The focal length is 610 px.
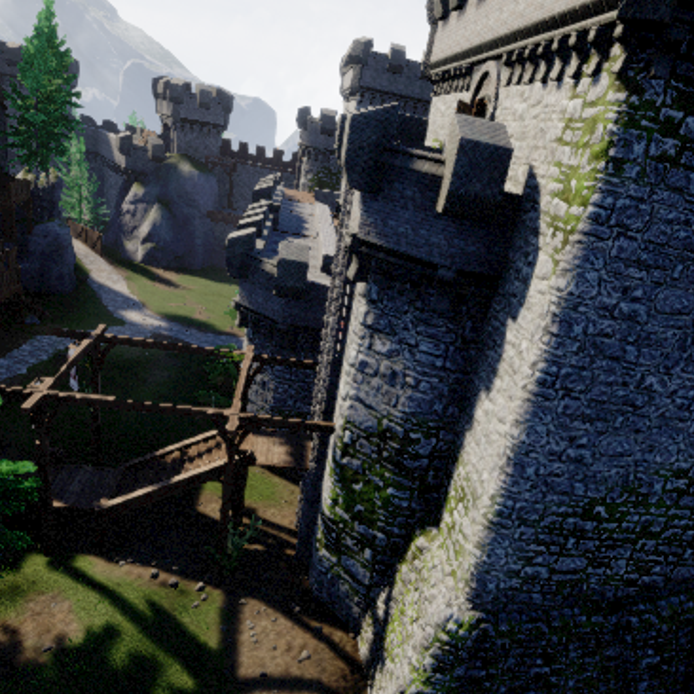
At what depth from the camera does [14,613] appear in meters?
19.9

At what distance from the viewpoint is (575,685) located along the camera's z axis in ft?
51.9

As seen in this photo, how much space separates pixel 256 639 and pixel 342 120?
61.3ft

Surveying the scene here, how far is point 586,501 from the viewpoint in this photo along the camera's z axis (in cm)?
1456

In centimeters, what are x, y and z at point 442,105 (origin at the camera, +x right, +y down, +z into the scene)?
(421, -1010, 2719)

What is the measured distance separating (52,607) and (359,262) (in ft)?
50.1

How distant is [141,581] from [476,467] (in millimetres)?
13420

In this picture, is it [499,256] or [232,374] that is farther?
[232,374]

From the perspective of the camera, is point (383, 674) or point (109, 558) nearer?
point (383, 674)

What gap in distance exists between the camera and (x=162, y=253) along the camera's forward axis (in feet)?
218

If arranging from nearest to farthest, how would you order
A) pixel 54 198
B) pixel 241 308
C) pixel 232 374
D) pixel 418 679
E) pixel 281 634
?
pixel 418 679 < pixel 281 634 < pixel 241 308 < pixel 232 374 < pixel 54 198

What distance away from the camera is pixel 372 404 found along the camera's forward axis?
19.3m

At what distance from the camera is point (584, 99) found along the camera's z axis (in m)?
13.1

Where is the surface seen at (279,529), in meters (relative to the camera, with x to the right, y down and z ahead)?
(-3.02, 8.46, 27.17)

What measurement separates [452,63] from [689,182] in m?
15.6

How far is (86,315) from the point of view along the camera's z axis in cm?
4982

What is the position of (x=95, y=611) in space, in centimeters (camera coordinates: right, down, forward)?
(-838, 895, 2003)

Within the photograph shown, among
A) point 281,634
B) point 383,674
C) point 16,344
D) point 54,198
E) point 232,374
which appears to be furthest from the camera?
point 54,198

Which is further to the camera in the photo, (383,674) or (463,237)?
(383,674)

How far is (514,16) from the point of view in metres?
17.6

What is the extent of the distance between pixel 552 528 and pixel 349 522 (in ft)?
26.5

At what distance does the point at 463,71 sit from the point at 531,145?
851cm

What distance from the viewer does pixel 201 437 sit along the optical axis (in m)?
25.8
